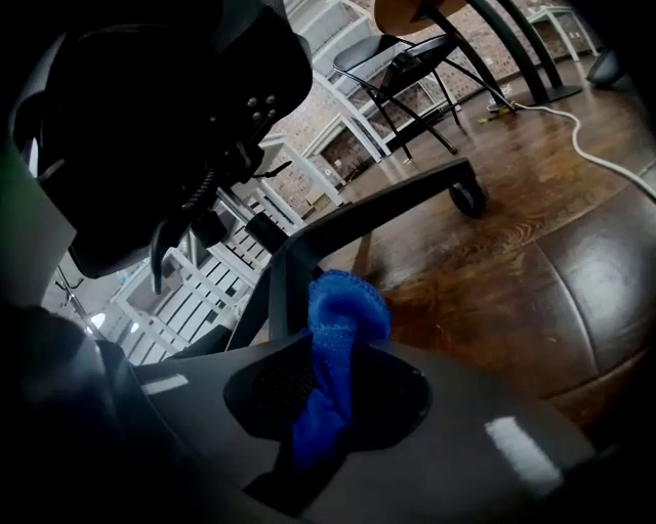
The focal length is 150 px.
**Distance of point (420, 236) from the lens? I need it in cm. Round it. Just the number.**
28

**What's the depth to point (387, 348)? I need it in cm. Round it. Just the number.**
7

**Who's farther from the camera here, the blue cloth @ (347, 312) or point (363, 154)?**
point (363, 154)

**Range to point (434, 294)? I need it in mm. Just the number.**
183

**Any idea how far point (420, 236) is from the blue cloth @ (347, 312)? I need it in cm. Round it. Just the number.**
26

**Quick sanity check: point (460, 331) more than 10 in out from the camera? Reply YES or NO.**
NO.

